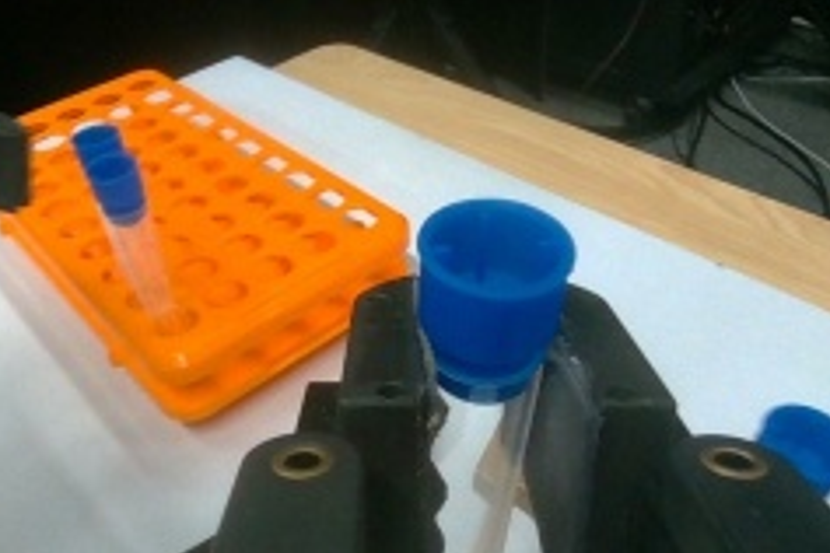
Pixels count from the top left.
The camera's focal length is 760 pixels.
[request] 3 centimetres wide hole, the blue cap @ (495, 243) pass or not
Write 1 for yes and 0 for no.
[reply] 1
